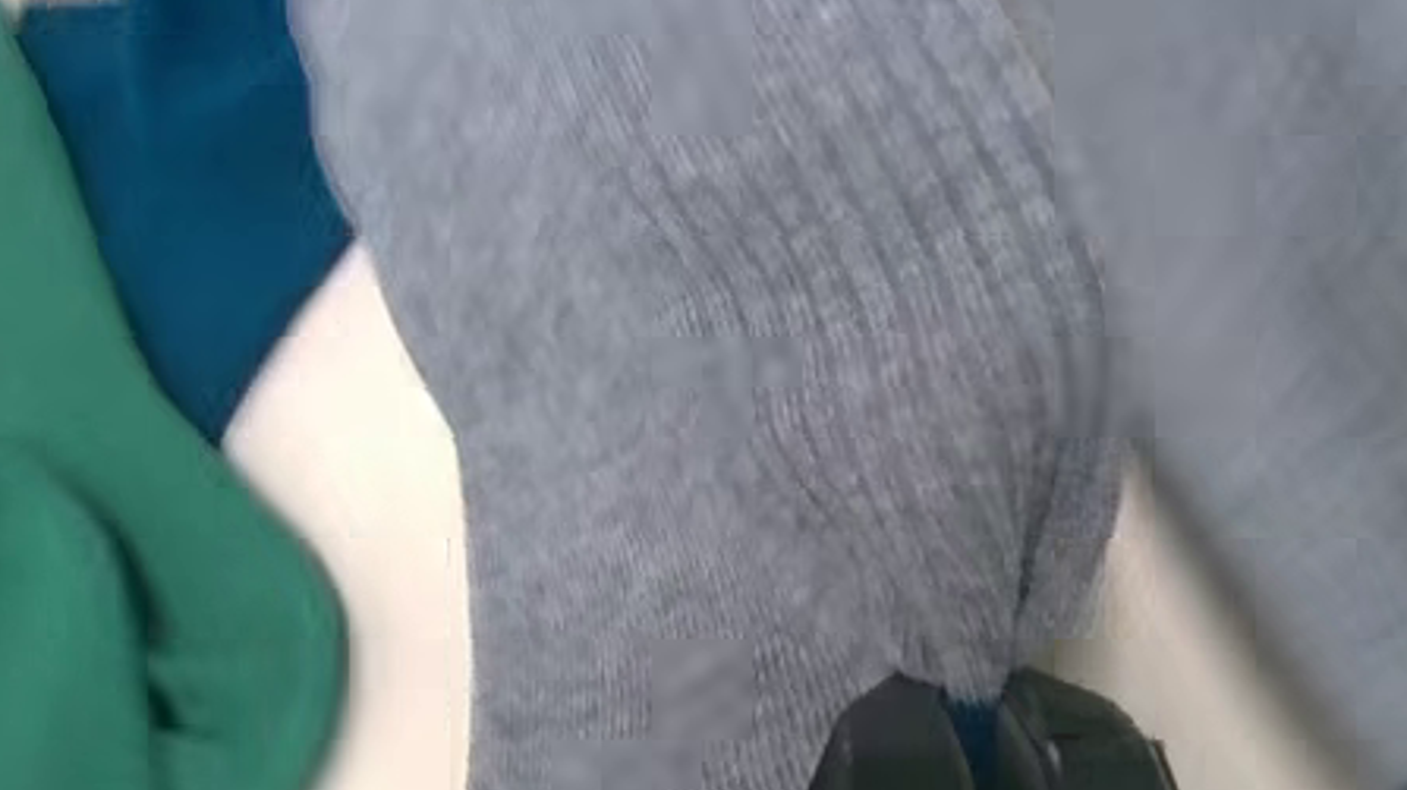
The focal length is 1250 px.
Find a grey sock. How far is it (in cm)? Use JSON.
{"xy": [681, 114], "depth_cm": 10.4}
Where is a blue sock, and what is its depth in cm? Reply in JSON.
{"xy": [171, 77], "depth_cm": 21.2}
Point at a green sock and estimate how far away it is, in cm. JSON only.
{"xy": [92, 649], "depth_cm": 17.4}
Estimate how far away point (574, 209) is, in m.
0.11
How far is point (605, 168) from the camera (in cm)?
10.8
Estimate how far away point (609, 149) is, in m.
0.11
